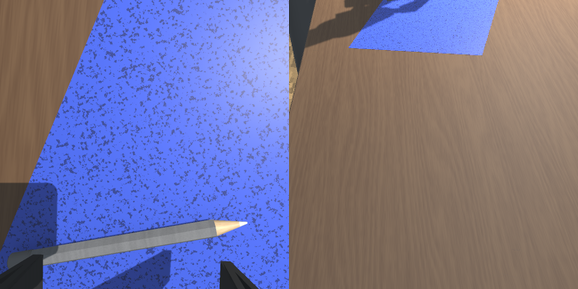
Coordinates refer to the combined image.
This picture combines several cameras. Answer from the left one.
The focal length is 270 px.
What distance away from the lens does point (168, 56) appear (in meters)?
0.149

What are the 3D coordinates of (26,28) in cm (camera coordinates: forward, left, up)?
(15.5, 6.6, 6.5)

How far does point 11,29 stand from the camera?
0.156 meters

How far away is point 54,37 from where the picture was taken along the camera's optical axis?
15.4 centimetres

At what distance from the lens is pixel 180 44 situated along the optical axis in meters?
0.148

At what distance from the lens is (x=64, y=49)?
0.154m

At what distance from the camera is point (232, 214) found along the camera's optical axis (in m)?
0.153

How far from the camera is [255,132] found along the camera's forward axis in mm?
148

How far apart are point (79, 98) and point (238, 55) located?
9.2 centimetres

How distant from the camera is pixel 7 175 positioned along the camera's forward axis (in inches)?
6.44

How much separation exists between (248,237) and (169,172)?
0.195 feet

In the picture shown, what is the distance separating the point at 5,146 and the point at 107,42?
85mm

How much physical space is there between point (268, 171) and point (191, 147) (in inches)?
1.79

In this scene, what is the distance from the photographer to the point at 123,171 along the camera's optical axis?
157 mm

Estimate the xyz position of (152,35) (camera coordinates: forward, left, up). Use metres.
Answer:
(0.149, -0.004, 0.060)

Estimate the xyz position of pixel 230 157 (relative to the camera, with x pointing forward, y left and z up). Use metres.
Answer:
(0.150, -0.049, -0.008)
